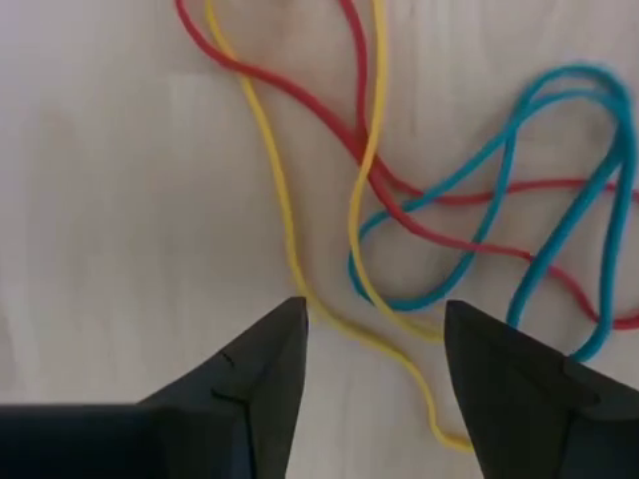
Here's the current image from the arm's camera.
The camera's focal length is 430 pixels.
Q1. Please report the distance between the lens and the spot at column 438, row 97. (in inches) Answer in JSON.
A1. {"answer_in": 3.8}

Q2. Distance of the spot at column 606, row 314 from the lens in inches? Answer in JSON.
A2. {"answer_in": 4.3}

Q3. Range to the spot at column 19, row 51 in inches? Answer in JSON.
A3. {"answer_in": 3.9}

